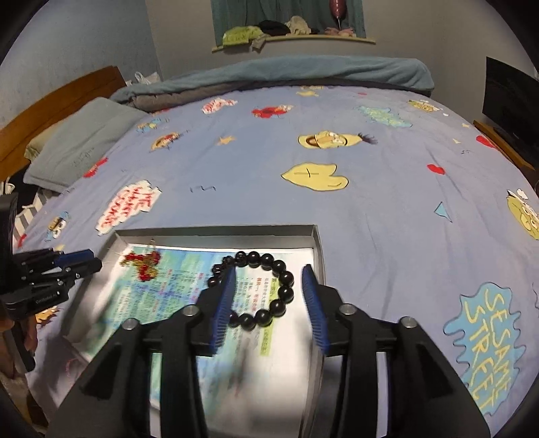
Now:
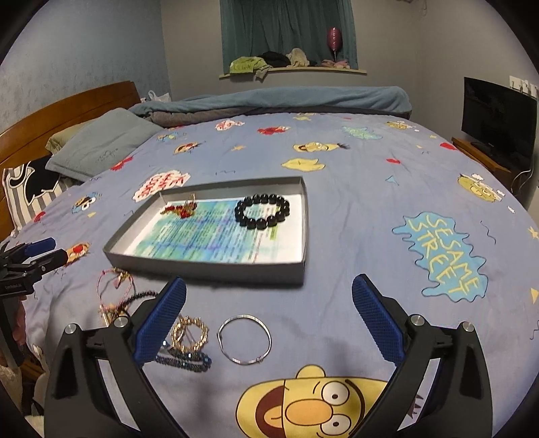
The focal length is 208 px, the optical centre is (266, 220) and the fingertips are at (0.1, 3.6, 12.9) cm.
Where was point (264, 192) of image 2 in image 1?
[254, 248]
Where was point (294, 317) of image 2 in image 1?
out of view
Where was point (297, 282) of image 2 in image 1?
out of view
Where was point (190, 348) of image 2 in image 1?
out of view
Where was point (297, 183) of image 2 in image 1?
[307, 235]
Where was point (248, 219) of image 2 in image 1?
[227, 312]
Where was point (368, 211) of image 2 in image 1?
[419, 283]
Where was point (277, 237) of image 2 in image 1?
[271, 350]
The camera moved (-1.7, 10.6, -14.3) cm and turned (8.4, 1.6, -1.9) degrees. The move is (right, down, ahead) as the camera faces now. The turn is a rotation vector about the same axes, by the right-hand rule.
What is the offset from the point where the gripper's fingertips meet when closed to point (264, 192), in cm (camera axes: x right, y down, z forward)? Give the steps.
Same point in image 1: (254, 248)
Lens distortion: small
Without the rotation = (254, 248) rotated by (-8.4, -1.6, 1.9) degrees = (246, 279)
Shift in y = 279 - 192 = 87 px
Pixels from centre = 279 - 220 = 59 px
Depth = (focal length * move down - pixels from centre * move ahead) / shift = (208 * 10.6 - 59 * (-14.3)) / 87 = (2204.8 - (-843.7)) / 87 = 3048.5 / 87 = 35.0 cm
Right of the camera = (x - centre x) * depth / focal length = (264 - 266) * 35.0 / 208 = -0.3 cm
Down from the camera = (y - centre y) * depth / focal length = (192 - 220) * 35.0 / 208 = -4.7 cm
Offset = (right, down, depth) - fingertips = (-0.3, -4.7, 35.0) - (0.1, 3.6, 12.9) = (-0.4, -8.3, 22.1) cm
If I closed now, would that point be between the fingertips? no
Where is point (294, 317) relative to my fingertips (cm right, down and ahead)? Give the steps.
Same point in image 1: out of view, so can't triangulate
Depth ~ 17.8 cm
Right of the camera ~ 2.6 cm
Down from the camera ~ 9.1 cm
Offset = (right, down, depth) - fingertips = (2.6, 9.1, 17.8) - (0.1, 3.6, 12.9) = (2.5, 5.5, 4.9) cm
If I closed now, would that point be between the fingertips? no
